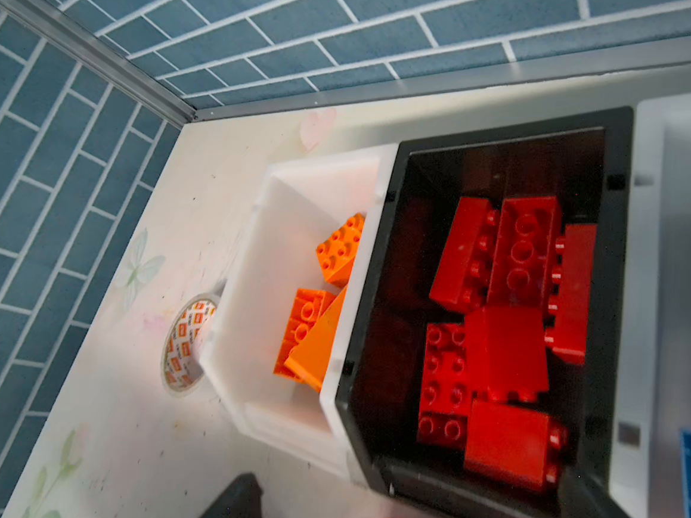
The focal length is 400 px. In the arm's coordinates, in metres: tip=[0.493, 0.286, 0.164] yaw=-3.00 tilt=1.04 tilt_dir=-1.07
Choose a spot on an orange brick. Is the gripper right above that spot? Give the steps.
Orange brick: pixel (336, 251)
Spot straight below the gripper: (530, 487)
Offset right in the image ≈ -0.131 m
Offset up in the image ≈ 0.150 m
Image right, in the arm's axes = (cos(yaw), sin(yaw)) = (cos(-3.00), sin(-3.00)) = (-0.990, -0.141)
Image up, in the arm's axes = (-sin(yaw), cos(yaw)) = (0.141, -0.990)
Move = offset right × image right + offset up × image up = -0.131 × (-0.990, -0.141) + 0.150 × (0.141, -0.990) = (0.151, -0.130) m
New position = tip + move = (0.493, 0.286) + (0.151, -0.130) = (0.644, 0.156) m
Distance to move = √(0.151² + (-0.130)²) = 0.199 m
Lined up (within 0.02 m)? 0.199 ≥ 0.02, so no
